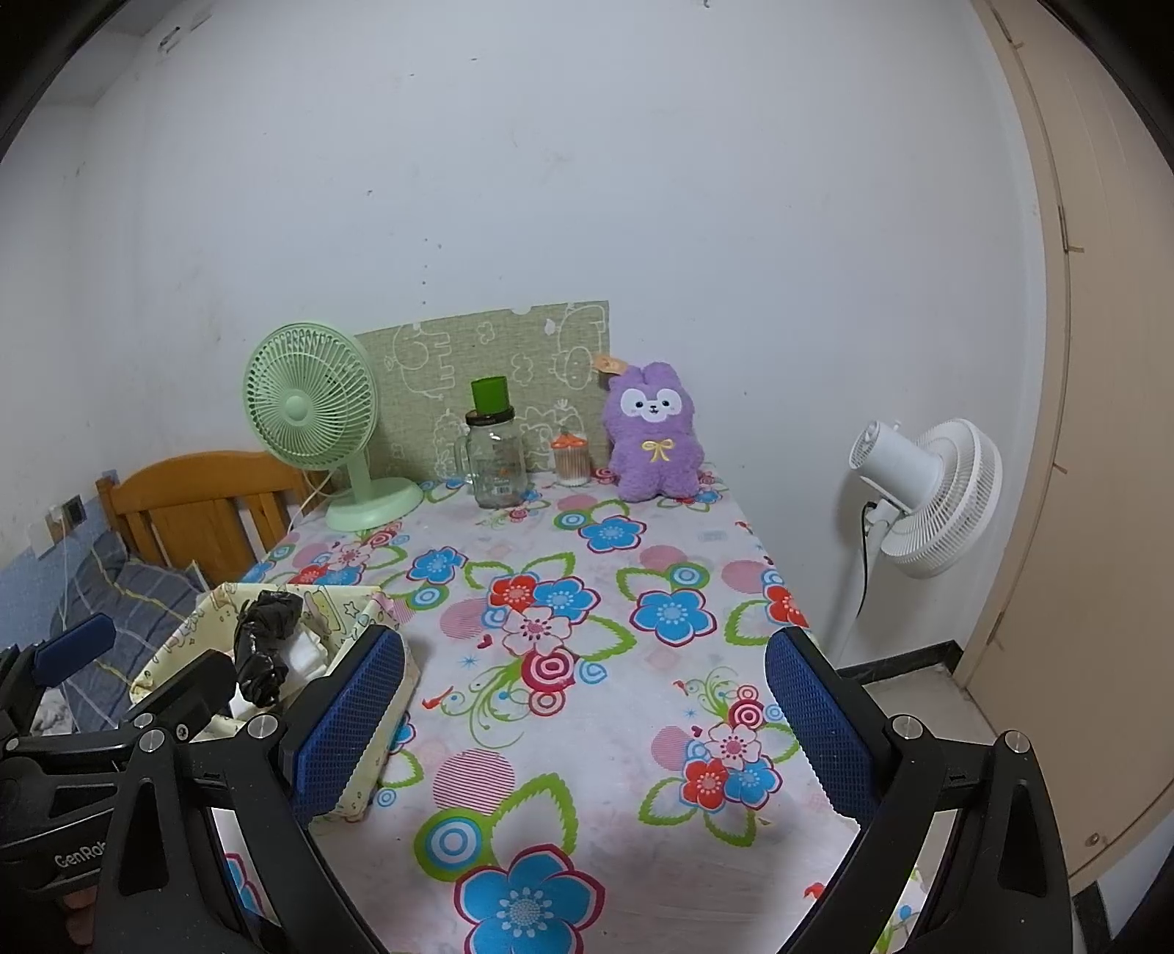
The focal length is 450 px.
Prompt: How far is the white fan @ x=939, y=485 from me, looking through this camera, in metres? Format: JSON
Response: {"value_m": 0.564}

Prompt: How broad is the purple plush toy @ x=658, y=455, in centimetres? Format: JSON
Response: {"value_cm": 12.1}

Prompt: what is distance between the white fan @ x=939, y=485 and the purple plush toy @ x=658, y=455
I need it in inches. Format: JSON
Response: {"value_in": 18.7}

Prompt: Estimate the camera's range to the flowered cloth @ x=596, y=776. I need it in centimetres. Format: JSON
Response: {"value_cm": 26.5}

